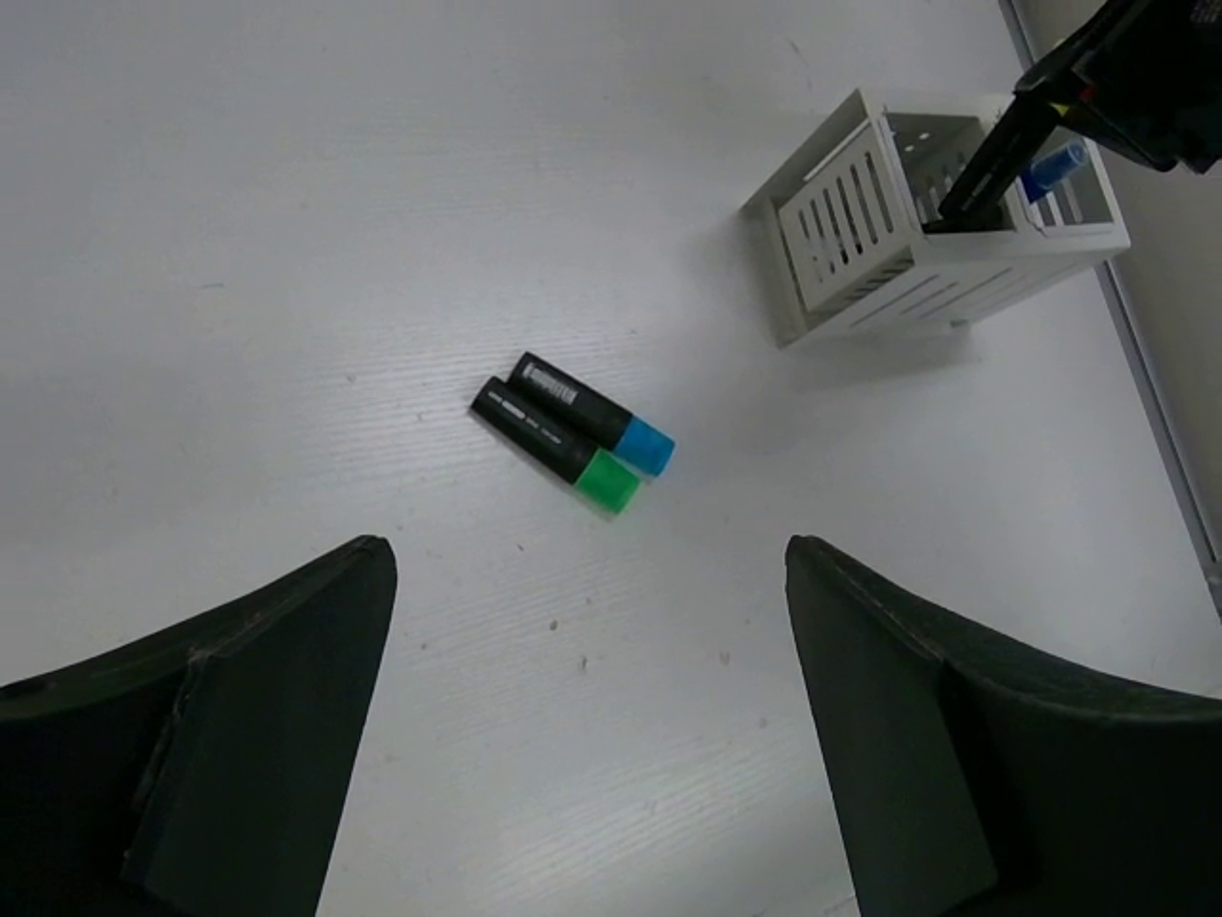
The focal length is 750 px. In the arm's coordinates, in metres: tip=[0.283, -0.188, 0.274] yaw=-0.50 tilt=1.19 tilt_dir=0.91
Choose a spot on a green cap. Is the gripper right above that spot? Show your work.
Green cap: pixel (604, 482)
Where the gripper would land: (420, 627)
Error right in the image ≈ 0.096 m
Error up in the image ≈ 0.081 m
Image right, in the arm's axes = (cos(yaw), sin(yaw)) = (cos(-0.50), sin(-0.50)) = (0.878, -0.479)
Image up, in the arm's axes = (-sin(yaw), cos(yaw)) = (0.479, 0.878)
Move = error right * image right + error up * image up = 0.096 * (0.878, -0.479) + 0.081 * (0.479, 0.878) = (0.123, 0.025) m
New position = tip + move = (0.283, -0.188) + (0.123, 0.025) = (0.406, -0.163) m
Distance to move = sqrt(0.123^2 + 0.025^2) = 0.126 m
Lined up (within 0.02 m)? 0.126 >= 0.02, so no
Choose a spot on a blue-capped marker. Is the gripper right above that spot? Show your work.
Blue-capped marker: pixel (548, 386)
Where the gripper would land: (420, 627)
Error right in the image ≈ 0.062 m
Error up in the image ≈ 0.134 m
Image right, in the arm's axes = (cos(yaw), sin(yaw)) = (cos(-0.50), sin(-0.50)) = (0.878, -0.479)
Image up, in the arm's axes = (-sin(yaw), cos(yaw)) = (0.479, 0.878)
Move = error right * image right + error up * image up = 0.062 * (0.878, -0.479) + 0.134 * (0.479, 0.878) = (0.119, 0.088) m
New position = tip + move = (0.283, -0.188) + (0.119, 0.088) = (0.402, -0.100) m
Distance to move = sqrt(0.119^2 + 0.088^2) = 0.148 m
Lined up (within 0.02 m)? 0.148 >= 0.02, so no
